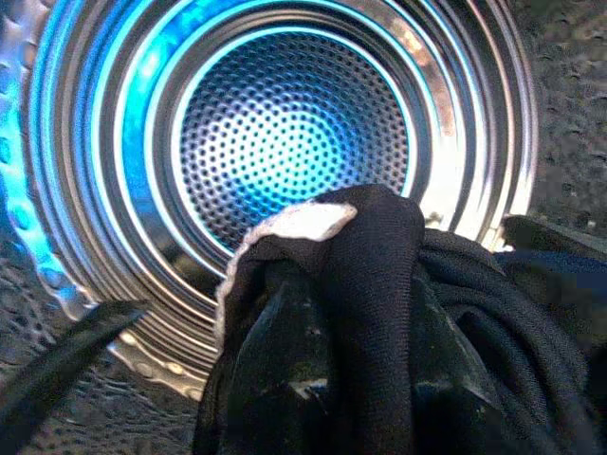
<question>Given 28 cm, is the drum at <284, 132> nearer the camera than that?</question>
<answer>No.</answer>
<question>Which of the black garment at <370, 237> and pixel <38, 284> is the camera farther from?</question>
<answer>pixel <38, 284></answer>
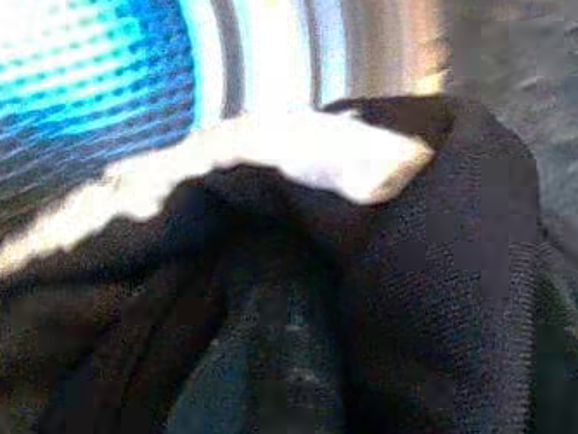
<question>Given 3.6 cm, is the dark garment at <419, 343> nearer the camera than that?</question>
<answer>No.</answer>
<question>Which of pixel <96, 2> and pixel <551, 362> is the camera farther from?</question>
<answer>pixel <96, 2></answer>
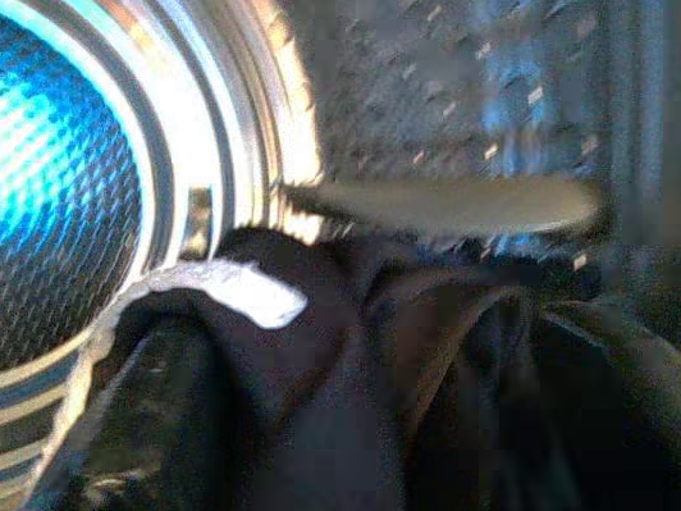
<question>Given 100 cm, is pixel <68, 12> nearer the camera than that?</question>
<answer>Yes.</answer>
<question>Which of the dark garment at <350, 369> and the drum at <30, 177> is the camera farther from?</question>
<answer>drum</answer>
